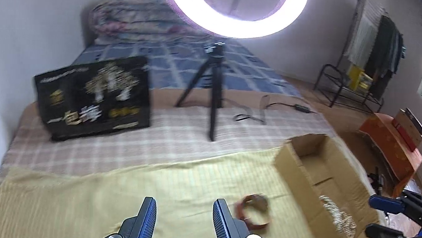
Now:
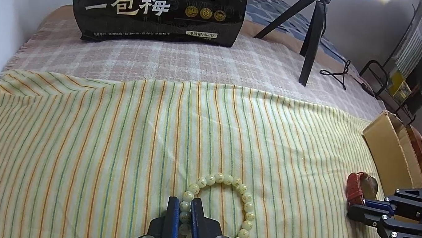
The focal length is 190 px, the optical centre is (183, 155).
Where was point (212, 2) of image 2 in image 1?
[126, 101]
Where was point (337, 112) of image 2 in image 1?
[238, 156]
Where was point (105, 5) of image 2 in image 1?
[59, 119]
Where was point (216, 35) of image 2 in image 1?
[136, 123]
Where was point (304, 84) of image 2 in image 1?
[211, 140]
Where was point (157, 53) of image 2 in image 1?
[98, 149]
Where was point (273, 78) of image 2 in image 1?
[178, 147]
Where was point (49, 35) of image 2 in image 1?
[29, 132]
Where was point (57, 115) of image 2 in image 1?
[48, 199]
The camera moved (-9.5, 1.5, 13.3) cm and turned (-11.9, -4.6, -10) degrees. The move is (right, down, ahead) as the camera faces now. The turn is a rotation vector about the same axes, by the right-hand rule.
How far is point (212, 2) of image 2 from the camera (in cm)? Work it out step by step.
Match in image 1: (126, 101)
Lens distortion: too large to triangulate
Depth by eye: about 19.0 cm
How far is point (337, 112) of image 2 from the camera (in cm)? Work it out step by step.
Match in image 1: (238, 156)
Lens distortion: too large to triangulate
Depth by eye: about 21.5 cm
